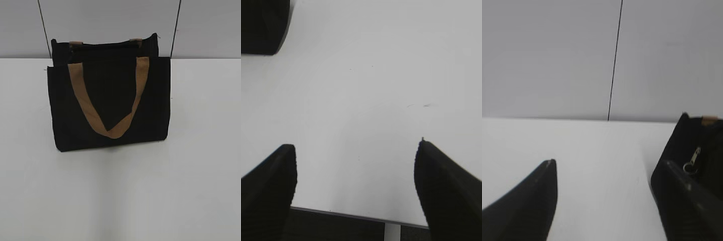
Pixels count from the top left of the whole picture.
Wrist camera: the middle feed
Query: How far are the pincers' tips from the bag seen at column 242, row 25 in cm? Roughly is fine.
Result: 38 cm
